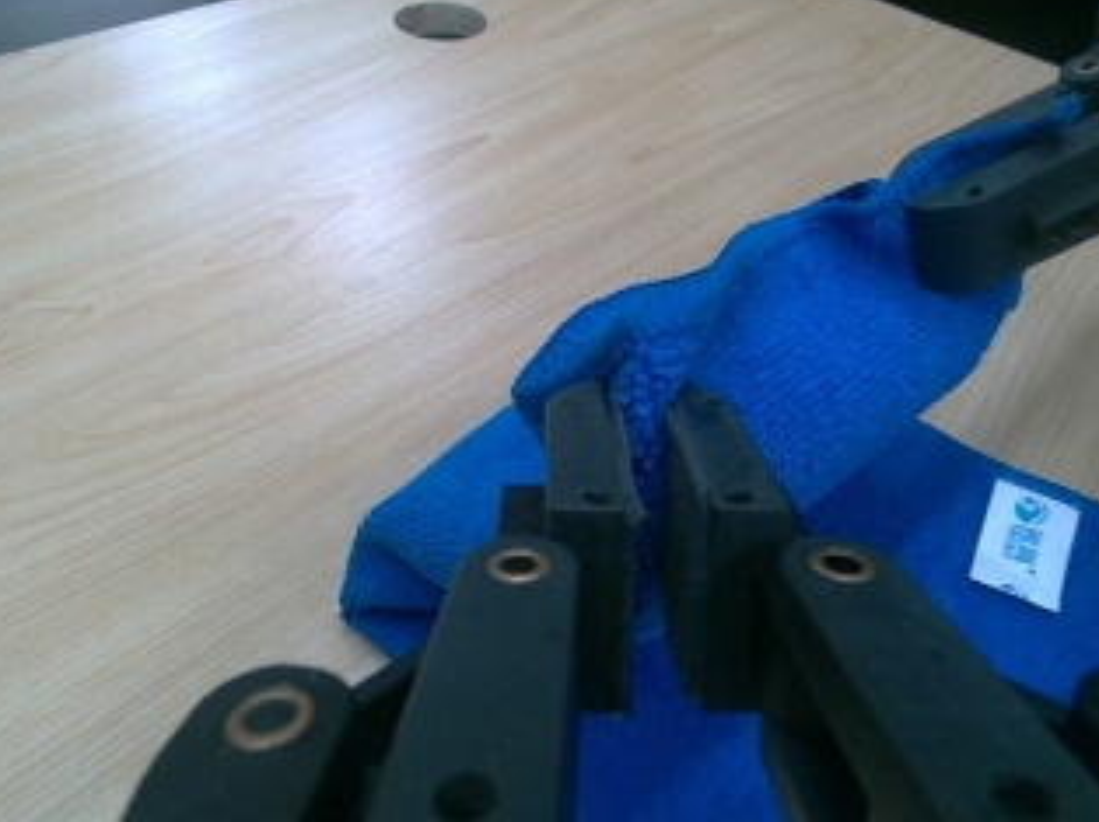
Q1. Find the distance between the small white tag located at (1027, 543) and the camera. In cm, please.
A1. Approximately 20.4cm.

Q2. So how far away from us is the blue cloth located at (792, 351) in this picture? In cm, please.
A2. Estimated at 12.0cm.

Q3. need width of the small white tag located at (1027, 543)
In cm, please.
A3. 2.2cm

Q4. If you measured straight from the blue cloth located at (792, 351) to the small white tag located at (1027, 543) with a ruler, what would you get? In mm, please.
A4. The distance is about 131mm.

